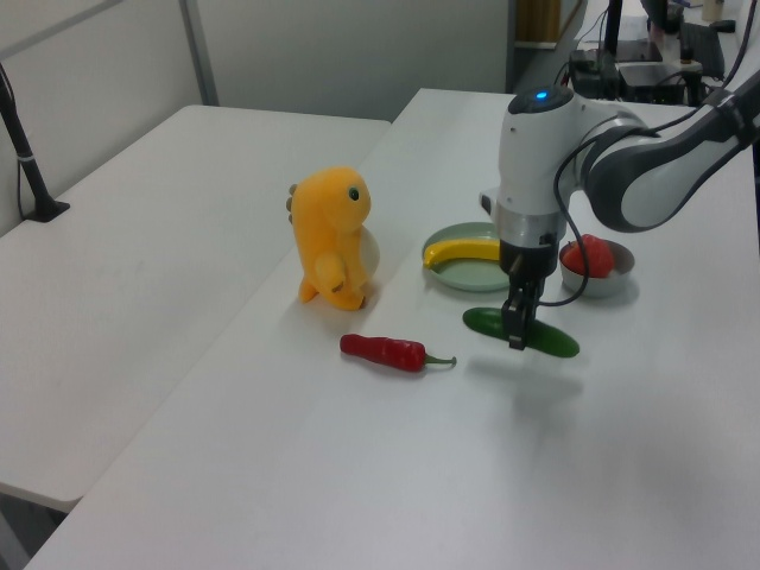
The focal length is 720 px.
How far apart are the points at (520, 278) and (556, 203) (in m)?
0.114
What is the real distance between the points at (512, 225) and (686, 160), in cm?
20.9
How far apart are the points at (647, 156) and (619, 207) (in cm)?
5.8
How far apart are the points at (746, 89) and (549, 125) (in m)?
0.193
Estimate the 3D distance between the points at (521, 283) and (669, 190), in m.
0.229
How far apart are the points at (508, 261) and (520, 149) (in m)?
0.162
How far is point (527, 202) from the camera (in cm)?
84.1
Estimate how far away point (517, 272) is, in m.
0.911
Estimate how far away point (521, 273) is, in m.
0.908
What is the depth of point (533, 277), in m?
0.909
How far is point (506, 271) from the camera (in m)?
0.923
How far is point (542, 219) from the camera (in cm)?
84.9
